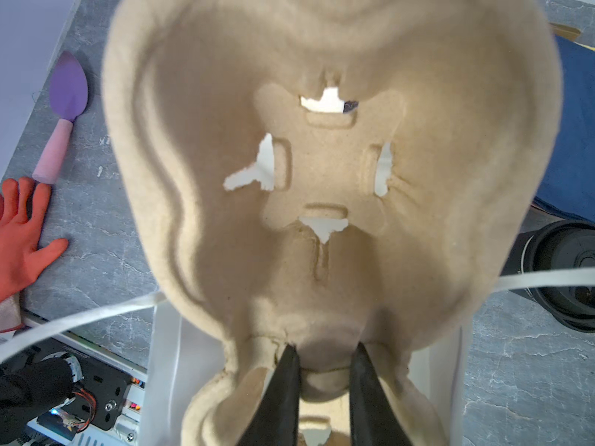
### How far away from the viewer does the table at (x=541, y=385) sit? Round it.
Around 30 centimetres.

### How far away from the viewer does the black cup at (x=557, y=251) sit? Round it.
Around 20 centimetres.

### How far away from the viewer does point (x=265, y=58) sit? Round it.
Around 6 centimetres.

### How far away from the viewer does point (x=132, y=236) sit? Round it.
Around 42 centimetres.

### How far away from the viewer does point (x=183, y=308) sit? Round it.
Around 8 centimetres.

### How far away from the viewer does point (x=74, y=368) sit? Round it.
Around 40 centimetres.

